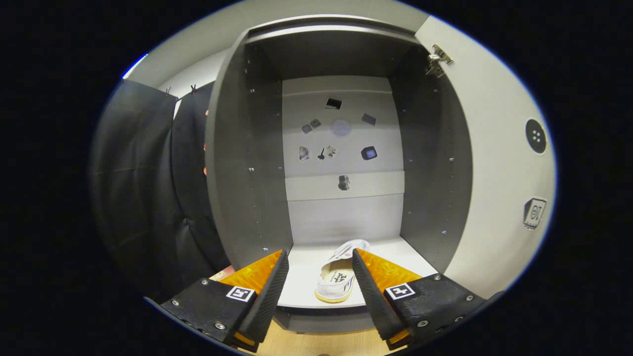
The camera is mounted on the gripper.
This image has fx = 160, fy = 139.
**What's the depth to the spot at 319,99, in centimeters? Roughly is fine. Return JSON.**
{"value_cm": 43}

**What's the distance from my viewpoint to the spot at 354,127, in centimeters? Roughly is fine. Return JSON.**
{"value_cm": 43}

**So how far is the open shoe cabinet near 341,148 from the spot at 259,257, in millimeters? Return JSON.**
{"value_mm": 369}

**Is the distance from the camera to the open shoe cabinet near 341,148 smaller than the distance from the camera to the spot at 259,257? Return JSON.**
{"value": false}

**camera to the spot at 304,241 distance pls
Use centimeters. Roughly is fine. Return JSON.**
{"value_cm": 47}

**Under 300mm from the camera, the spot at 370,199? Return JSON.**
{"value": false}

